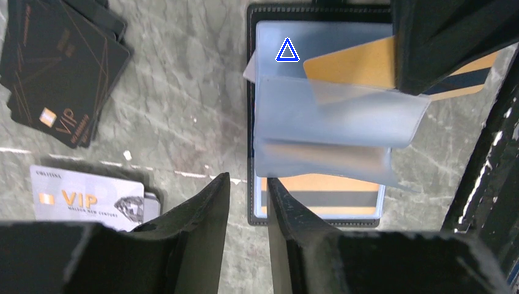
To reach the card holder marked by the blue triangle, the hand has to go right.
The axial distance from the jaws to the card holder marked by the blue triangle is 71 mm.
